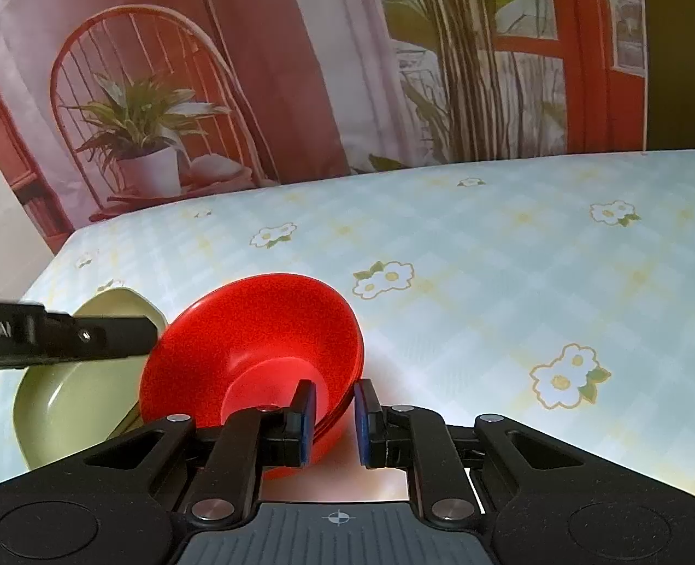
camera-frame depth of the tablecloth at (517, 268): 27.2 cm
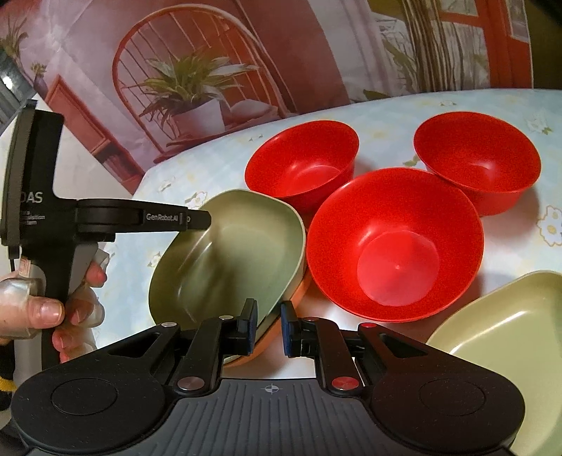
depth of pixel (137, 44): 38.8 cm
